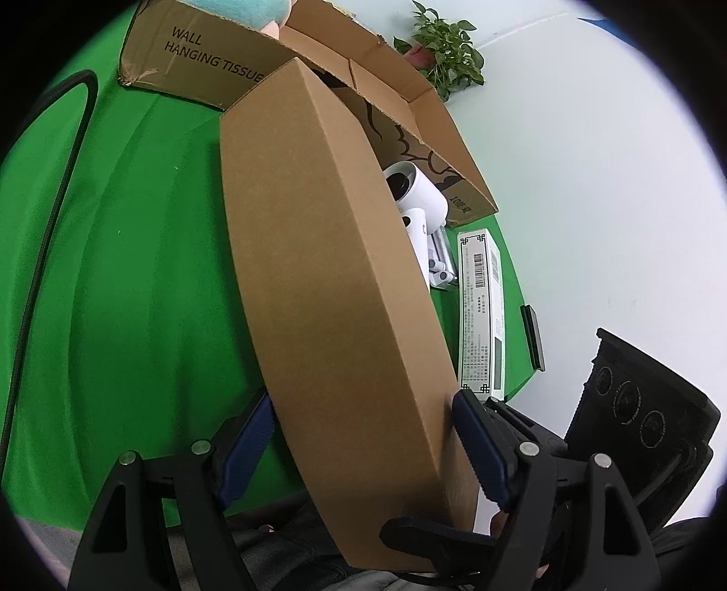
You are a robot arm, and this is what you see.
### I want to know how far the surface at (447, 285) is from the surface at (473, 242).
59 mm

### Estimate the true distance between the surface at (365, 308) and the surface at (446, 276).
223 mm

### distance from the surface at (372, 481) to the surface at (561, 214)?
808 mm

